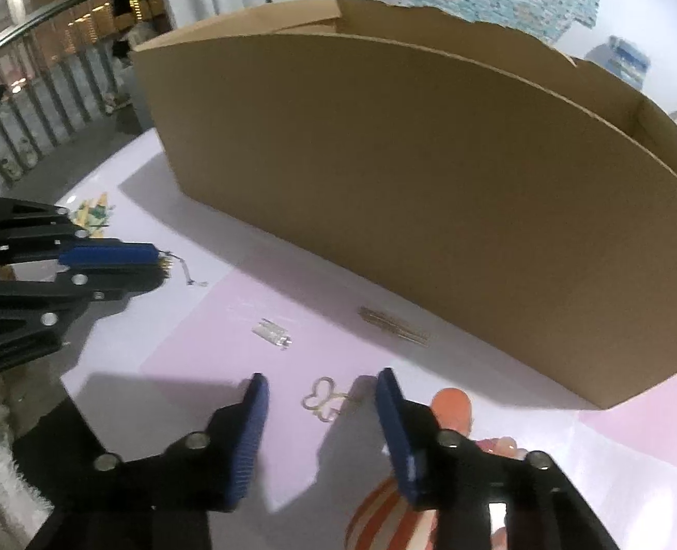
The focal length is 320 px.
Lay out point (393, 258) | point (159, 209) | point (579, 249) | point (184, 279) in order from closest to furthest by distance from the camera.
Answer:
point (579, 249)
point (393, 258)
point (184, 279)
point (159, 209)

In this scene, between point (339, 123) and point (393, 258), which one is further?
point (393, 258)

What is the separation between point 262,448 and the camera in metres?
0.109

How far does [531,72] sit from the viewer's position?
185 millimetres

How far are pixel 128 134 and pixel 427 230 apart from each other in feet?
6.001

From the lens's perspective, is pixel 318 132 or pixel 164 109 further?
pixel 164 109

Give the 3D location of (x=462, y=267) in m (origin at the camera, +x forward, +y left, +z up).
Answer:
(0.110, -0.045, 0.003)

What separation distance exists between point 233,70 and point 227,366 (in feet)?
0.398

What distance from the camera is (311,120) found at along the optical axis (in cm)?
9.6

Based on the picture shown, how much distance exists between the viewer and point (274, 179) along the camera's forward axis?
0.438ft

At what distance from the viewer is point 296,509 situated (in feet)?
0.312

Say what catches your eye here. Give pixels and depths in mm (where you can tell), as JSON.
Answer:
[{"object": "cardboard box", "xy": [427, 194], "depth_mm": 95}, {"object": "wire butterfly", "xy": [321, 401]}, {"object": "striped balloon", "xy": [391, 540], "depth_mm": 86}, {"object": "glossy pink table", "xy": [220, 324], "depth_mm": 142}]

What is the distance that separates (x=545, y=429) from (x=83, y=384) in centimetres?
23.0

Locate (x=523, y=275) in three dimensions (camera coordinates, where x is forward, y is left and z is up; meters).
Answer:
(0.094, -0.062, 0.001)

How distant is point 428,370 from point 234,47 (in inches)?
5.78

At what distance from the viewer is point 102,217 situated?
194 mm

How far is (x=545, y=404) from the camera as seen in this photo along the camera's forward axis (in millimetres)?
116

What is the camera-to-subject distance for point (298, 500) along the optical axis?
0.097 metres
